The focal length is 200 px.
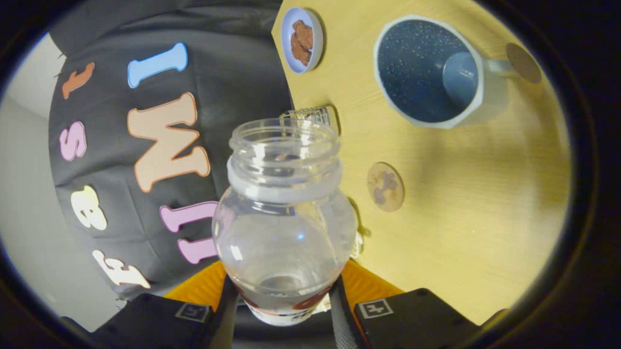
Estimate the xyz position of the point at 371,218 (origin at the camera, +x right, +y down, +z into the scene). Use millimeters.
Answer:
(126, 102, 387)

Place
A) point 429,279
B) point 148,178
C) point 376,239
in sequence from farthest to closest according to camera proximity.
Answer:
point 148,178 > point 376,239 > point 429,279

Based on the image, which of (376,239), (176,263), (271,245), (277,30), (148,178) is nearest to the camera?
(271,245)

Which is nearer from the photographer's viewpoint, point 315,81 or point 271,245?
point 271,245

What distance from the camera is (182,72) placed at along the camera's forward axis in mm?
546

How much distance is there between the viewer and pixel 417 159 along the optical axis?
24.5 centimetres

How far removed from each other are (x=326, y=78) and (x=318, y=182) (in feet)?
1.27

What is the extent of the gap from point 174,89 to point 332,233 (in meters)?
0.80

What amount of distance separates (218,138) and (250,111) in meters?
0.16

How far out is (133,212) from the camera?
0.55m

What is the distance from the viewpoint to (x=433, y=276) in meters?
0.24

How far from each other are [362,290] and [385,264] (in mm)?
345

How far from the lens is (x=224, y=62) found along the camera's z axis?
0.58 metres

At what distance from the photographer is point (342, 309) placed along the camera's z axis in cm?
7.1

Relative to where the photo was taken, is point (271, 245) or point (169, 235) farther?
point (169, 235)

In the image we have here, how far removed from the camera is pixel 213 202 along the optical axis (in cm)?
65.8

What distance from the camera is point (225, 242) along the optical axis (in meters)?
0.08

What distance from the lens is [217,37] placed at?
543 millimetres

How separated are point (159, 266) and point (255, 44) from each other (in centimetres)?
116.3

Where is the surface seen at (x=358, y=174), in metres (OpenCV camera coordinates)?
(0.097, 0.000, 0.392)

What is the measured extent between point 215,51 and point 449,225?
0.90 metres

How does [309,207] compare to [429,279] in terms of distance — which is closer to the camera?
[309,207]

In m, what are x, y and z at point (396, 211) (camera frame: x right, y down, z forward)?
(0.148, 0.069, 0.310)
